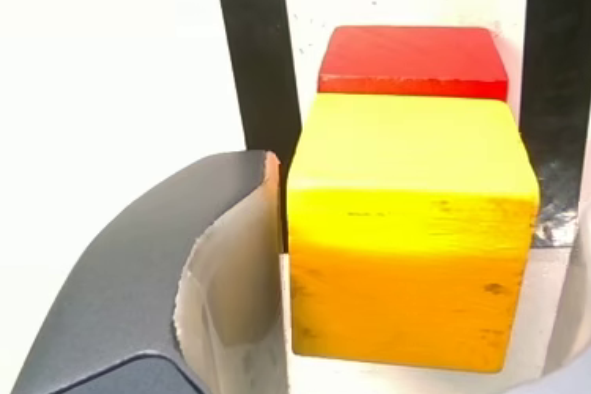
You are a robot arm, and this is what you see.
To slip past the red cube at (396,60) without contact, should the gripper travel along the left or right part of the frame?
Left
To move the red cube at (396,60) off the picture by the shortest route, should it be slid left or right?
Right
